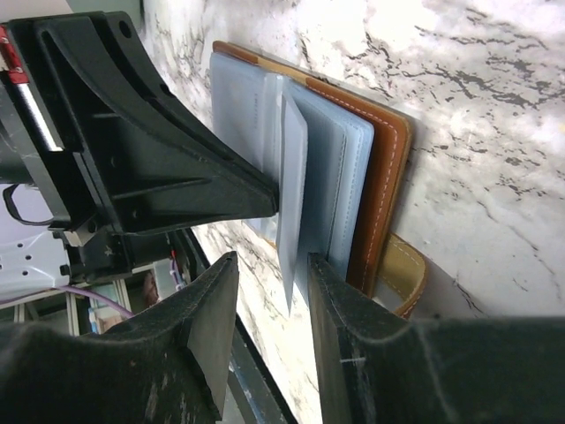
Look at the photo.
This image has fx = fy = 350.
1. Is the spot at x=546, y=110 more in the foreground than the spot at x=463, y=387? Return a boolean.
False
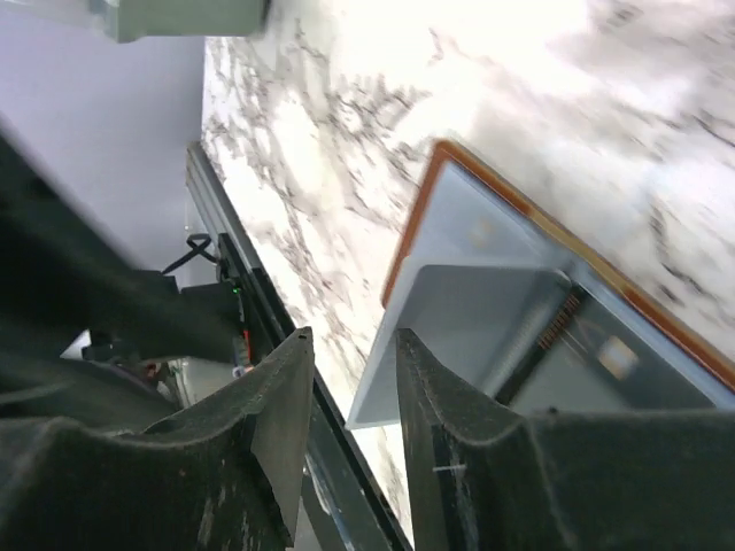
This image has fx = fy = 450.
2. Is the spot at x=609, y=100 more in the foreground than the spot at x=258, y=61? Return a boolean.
True
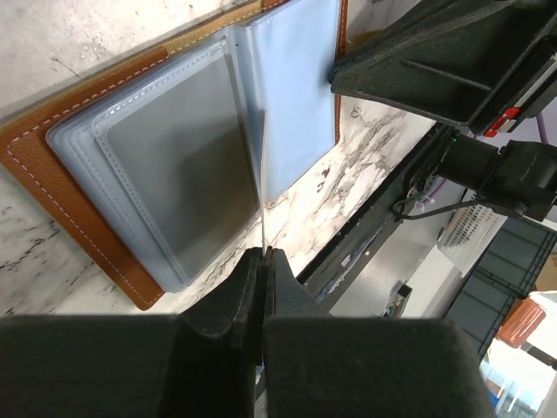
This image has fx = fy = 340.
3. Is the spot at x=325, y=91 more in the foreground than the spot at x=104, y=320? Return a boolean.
False
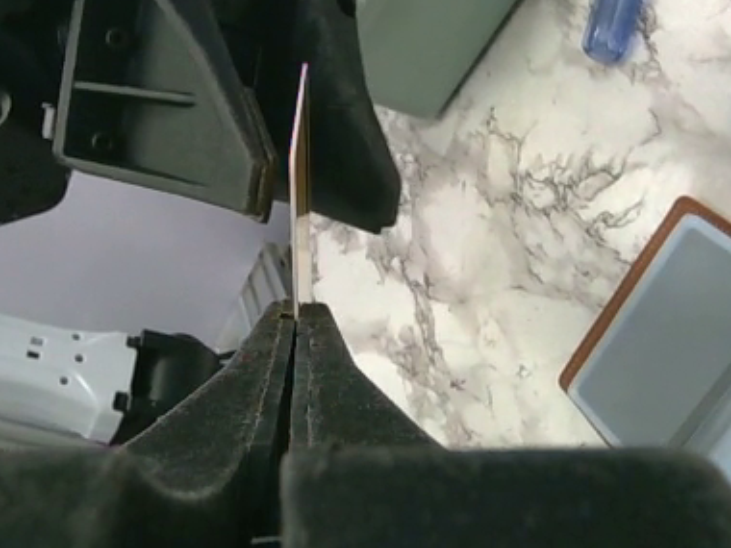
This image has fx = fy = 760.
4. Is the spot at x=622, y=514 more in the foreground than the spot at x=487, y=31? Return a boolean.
True
